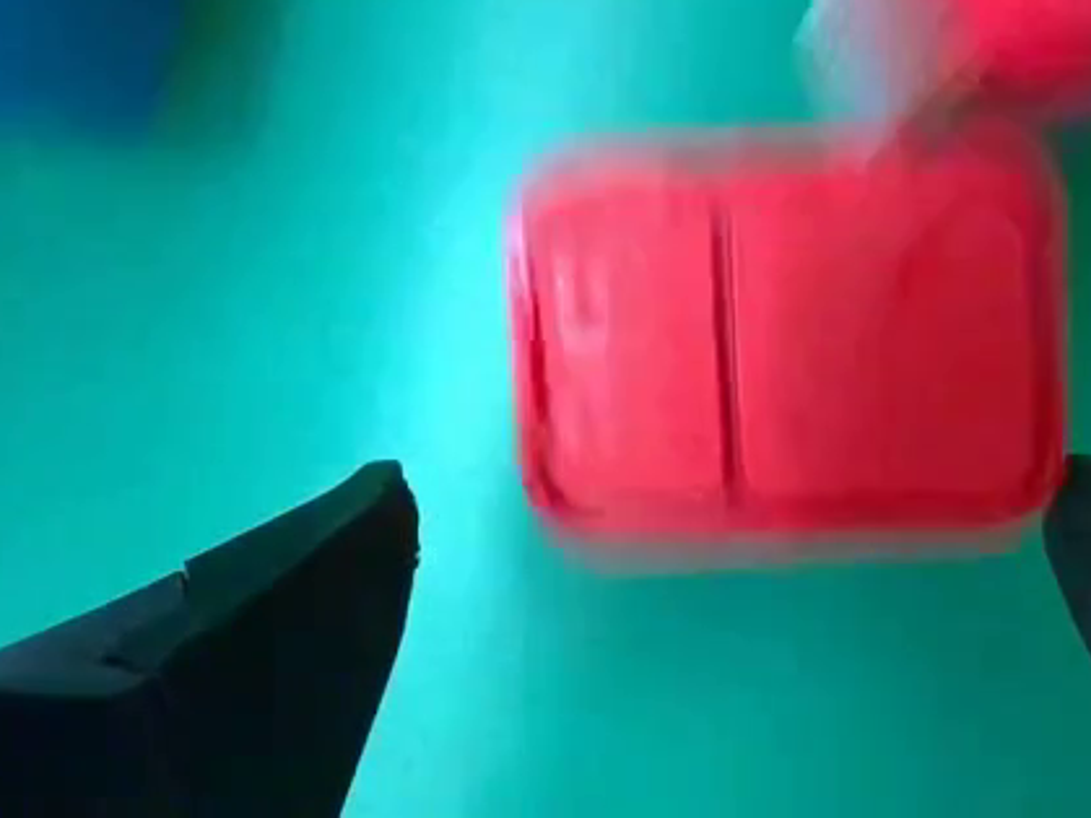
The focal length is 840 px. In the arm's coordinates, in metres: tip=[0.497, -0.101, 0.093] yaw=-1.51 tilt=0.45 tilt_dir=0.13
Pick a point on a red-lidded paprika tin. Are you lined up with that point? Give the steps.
Red-lidded paprika tin: at (788, 331)
Going straight down, the gripper lands at: (732, 504)
Offset right in the image ≈ 0.006 m
Offset up in the image ≈ 0.021 m
Image right, in the arm's axes = (cos(yaw), sin(yaw)) = (cos(-1.51), sin(-1.51)) = (0.061, -0.998)
Image up, in the arm's axes = (-sin(yaw), cos(yaw)) = (0.998, 0.061)
Move = offset right × image right + offset up × image up = 0.006 × (0.061, -0.998) + 0.021 × (0.998, 0.061) = (0.021, -0.005) m
Goal = tip + move = (0.497, -0.101) + (0.021, -0.005) = (0.518, -0.106) m
Distance to move = √(0.021² + (-0.005)²) = 0.022 m
Lined up (within 0.02 m)? 0.022 ≥ 0.02, so no
